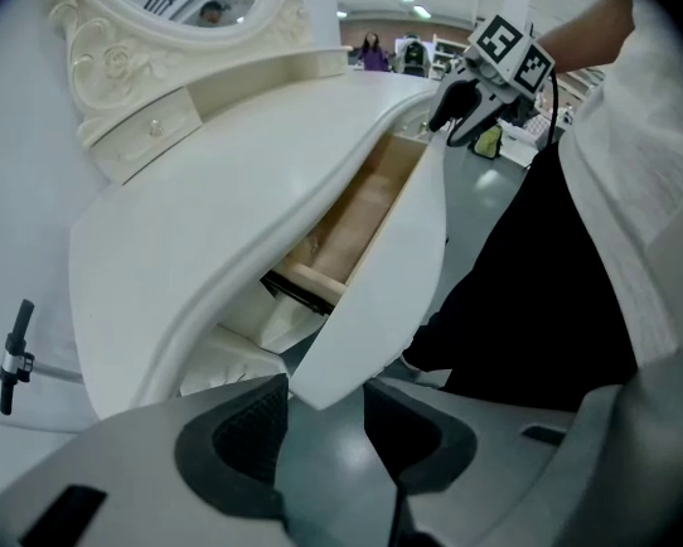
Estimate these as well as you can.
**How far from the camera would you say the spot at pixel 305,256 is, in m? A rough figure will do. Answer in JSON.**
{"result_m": 0.26}

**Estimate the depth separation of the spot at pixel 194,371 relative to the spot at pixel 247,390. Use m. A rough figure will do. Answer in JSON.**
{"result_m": 0.05}

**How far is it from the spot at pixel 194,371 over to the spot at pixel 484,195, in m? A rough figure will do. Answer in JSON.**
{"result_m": 2.01}

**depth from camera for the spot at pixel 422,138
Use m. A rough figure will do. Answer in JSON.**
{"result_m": 0.44}

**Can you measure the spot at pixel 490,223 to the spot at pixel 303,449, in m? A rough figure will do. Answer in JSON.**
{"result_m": 1.82}

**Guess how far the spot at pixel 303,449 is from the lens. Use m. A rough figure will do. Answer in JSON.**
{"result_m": 0.61}

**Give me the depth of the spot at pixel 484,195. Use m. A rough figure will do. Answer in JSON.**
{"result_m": 1.40}

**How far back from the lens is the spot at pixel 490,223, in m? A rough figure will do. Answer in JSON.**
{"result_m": 1.24}

